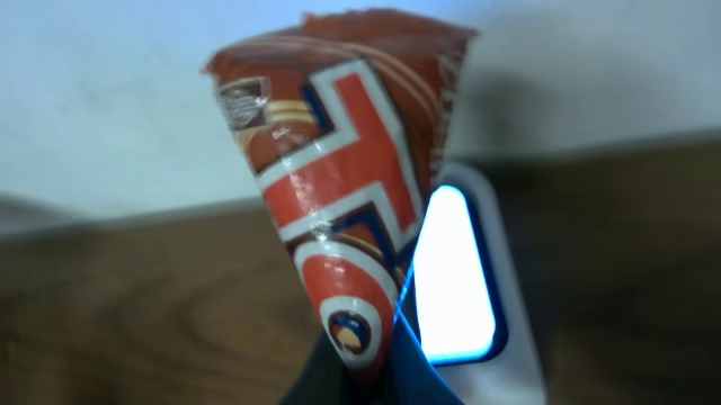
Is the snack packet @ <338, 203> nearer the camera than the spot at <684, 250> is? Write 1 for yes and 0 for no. 1
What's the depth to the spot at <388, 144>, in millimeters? Looks like 61 millimeters.
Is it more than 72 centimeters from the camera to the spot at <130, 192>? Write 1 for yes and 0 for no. 0
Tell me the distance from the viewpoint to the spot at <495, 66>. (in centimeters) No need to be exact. Close to 18 centimeters.
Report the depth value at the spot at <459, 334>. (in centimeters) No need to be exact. I'd say 16 centimeters.
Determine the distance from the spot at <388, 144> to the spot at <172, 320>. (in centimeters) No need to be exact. Roughly 33 centimeters.
